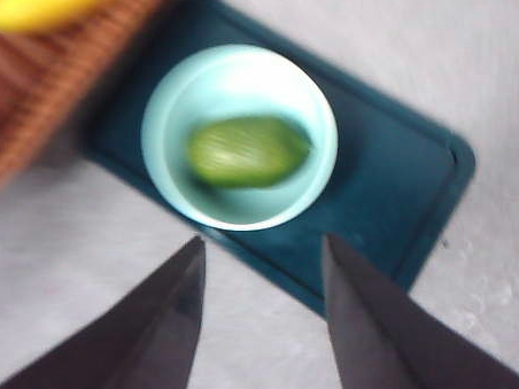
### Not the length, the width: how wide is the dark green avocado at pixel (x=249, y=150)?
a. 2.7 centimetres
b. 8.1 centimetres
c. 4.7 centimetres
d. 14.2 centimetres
c

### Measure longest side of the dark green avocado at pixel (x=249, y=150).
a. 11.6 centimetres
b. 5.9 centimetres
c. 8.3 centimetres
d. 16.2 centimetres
c

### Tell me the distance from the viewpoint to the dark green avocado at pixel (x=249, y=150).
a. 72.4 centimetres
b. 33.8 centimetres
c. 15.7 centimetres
b

